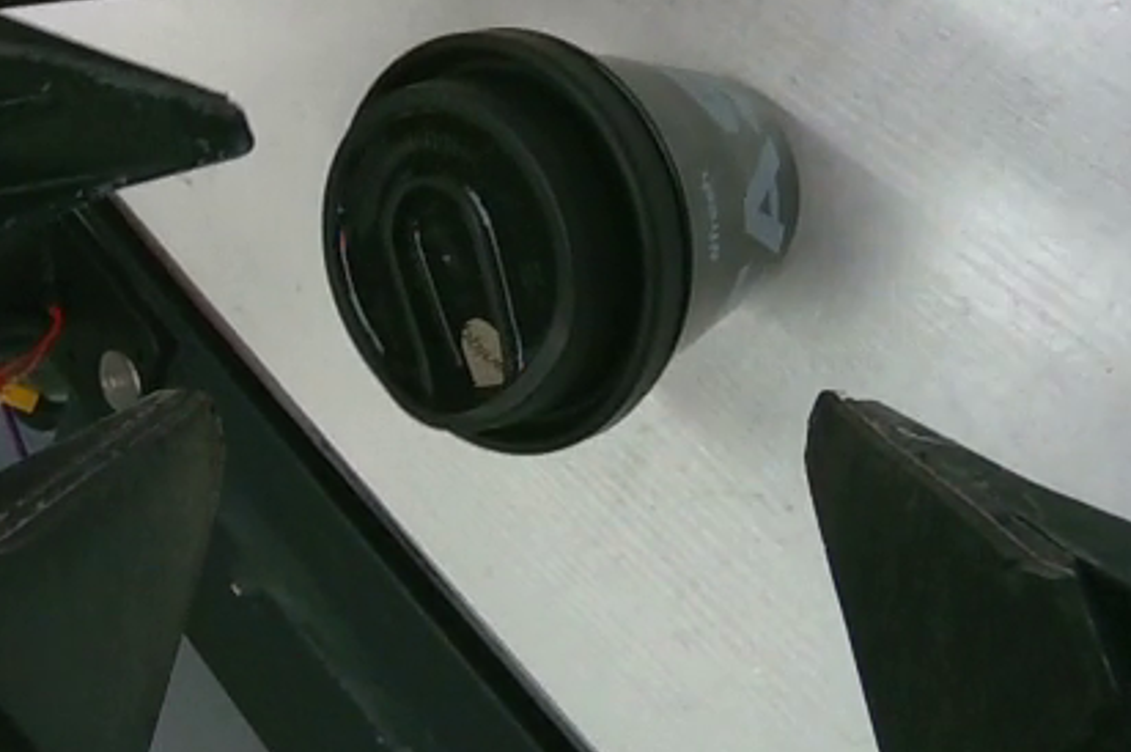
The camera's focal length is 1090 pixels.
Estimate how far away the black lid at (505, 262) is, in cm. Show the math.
Physical size ≈ 8.5 cm
Edge pixels: (505, 34), (505, 448)
Size in pixels = 448 - 34 = 414 px
Depth = focal length * physical size / size in pixels = 1090 * 8.5 / 414 = 22.4 cm
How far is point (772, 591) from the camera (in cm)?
31.2
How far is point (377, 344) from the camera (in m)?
0.233
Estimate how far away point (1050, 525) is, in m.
0.094
